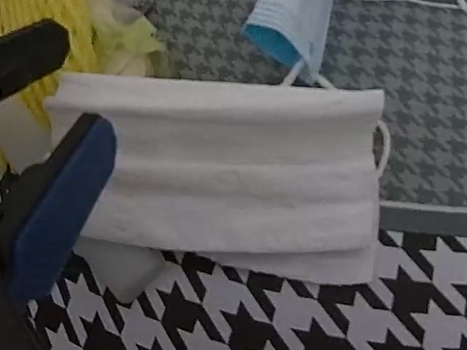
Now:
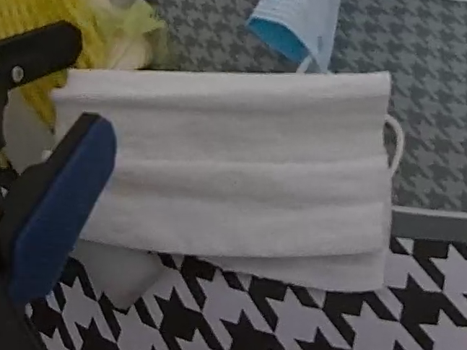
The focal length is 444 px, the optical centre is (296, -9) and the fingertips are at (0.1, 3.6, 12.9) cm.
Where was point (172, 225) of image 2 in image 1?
[171, 223]
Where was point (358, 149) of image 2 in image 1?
[348, 151]
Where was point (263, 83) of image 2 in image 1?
[256, 92]
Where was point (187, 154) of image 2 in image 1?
[185, 156]
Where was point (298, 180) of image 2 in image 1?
[292, 181]
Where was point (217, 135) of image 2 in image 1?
[214, 137]
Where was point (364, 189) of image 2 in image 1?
[354, 189]
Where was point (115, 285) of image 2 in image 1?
[118, 280]
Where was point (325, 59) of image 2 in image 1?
[317, 64]
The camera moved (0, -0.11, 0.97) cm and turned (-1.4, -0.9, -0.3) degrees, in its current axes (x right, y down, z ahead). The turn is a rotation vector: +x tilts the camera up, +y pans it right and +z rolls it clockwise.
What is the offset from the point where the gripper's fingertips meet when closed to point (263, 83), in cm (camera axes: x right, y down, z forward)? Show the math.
In image 1: (256, 92)
Lens distortion: small
With the camera's turn undone = (256, 92) rotated by (1.4, 0.9, 0.3) degrees = (263, 80)
Shift in y = 80 - 83 = -3 px, too small to triangulate
Depth ≈ 13.6 cm
Right of the camera = (x - centre x) · depth / focal length = (263 - 296) · 13.6 / 444 = -1.0 cm
Down from the camera = (y - centre y) · depth / focal length = (83 - (-9)) · 13.6 / 444 = 2.8 cm
From the fingertips = (right, down, depth) - fingertips = (-1.0, 2.8, 13.6) - (0.1, 3.6, 12.9) = (-1.1, -0.8, 0.7) cm
Would the fingertips close on that exact spot? maybe
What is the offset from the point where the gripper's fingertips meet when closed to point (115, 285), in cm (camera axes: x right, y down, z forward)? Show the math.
In image 1: (118, 280)
Lens distortion: too large to triangulate
Depth ≈ 11.1 cm
Right of the camera ≈ -5.9 cm
Down from the camera ≈ 9.5 cm
From the fingertips = (right, down, depth) - fingertips = (-5.9, 9.5, 11.1) - (0.1, 3.6, 12.9) = (-6.0, 5.9, -1.8) cm
Would the fingertips close on that exact spot? no
